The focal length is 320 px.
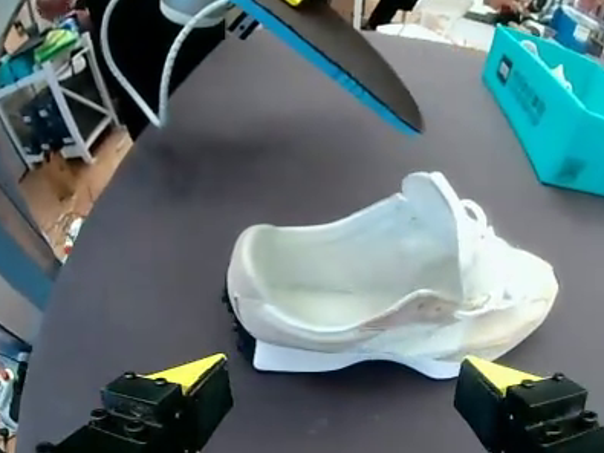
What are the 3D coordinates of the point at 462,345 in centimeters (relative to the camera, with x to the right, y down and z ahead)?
(11.7, 8.8, 20.5)

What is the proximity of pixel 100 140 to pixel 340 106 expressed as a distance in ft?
6.80

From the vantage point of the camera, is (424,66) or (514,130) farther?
(424,66)

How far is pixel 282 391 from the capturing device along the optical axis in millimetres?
241

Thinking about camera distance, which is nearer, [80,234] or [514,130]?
[80,234]

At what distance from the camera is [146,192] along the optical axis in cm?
39.9

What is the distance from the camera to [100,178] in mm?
1618

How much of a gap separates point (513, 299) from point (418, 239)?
0.09 m

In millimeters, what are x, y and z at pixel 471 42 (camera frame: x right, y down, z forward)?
(1776, -2082, 2760)

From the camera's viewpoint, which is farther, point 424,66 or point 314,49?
point 424,66

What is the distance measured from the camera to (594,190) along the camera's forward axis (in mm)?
353

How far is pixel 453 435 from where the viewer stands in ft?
0.66

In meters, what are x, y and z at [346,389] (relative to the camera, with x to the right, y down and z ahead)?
(0.034, 0.133, 0.238)

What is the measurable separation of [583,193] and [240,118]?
56.6cm

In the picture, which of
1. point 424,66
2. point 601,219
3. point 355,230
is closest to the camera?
point 355,230

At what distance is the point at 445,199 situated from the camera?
14.9cm

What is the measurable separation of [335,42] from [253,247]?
12.1 cm

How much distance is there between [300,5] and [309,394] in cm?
26.4

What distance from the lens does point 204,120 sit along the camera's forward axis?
1.632 feet

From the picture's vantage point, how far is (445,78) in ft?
1.89

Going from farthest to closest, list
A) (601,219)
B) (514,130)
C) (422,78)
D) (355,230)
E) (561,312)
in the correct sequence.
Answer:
(422,78)
(514,130)
(601,219)
(561,312)
(355,230)

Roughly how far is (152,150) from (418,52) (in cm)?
63.2

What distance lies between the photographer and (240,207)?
0.37 m
